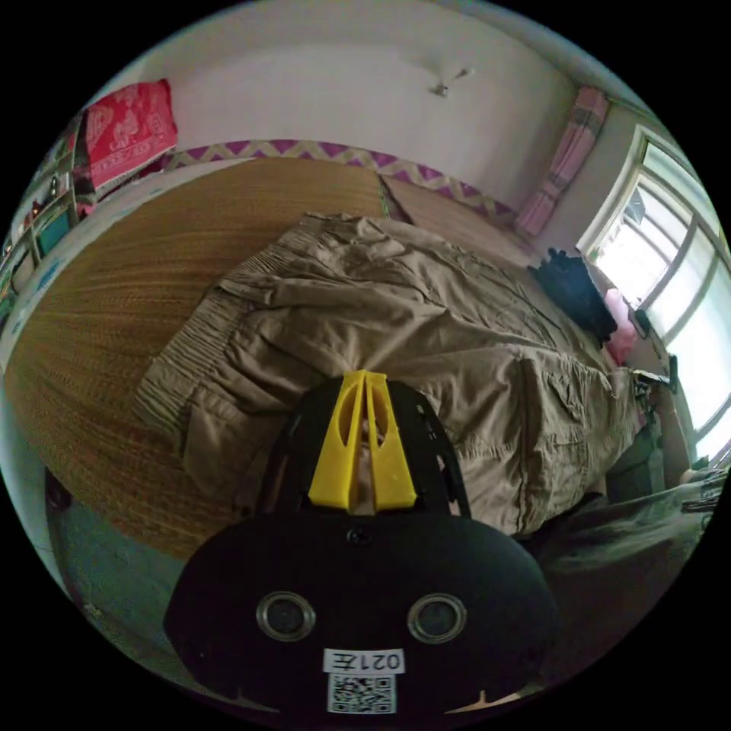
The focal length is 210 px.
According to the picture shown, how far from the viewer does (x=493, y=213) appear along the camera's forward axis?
1.658 metres

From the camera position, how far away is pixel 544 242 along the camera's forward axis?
1460mm

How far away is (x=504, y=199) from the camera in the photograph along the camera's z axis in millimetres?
1523

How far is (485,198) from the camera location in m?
1.547
